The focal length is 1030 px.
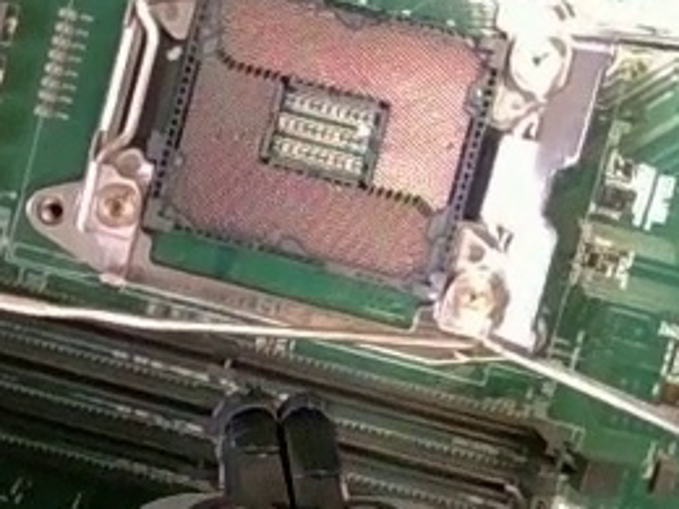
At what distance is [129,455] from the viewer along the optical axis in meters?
0.200

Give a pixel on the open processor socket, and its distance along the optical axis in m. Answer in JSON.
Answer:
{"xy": [322, 129], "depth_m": 0.197}

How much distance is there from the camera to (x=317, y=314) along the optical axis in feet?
0.662

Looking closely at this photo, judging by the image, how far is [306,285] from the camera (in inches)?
7.91

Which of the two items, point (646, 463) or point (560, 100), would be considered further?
point (646, 463)

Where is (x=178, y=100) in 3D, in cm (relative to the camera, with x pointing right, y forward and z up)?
(-3.1, 19.2, 2.9)

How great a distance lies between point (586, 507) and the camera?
0.660 ft

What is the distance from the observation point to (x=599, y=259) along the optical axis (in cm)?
20.8

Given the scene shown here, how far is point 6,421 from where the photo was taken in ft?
0.645

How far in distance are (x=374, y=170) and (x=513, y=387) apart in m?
0.050

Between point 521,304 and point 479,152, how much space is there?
30mm

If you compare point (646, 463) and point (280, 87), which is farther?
point (646, 463)

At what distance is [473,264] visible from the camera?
202 millimetres

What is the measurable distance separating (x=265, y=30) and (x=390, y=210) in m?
0.042

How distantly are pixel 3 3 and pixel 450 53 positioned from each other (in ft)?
0.278

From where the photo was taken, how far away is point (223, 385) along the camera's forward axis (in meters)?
0.202

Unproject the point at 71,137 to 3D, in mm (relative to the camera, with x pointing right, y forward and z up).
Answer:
(-52, 193, 23)
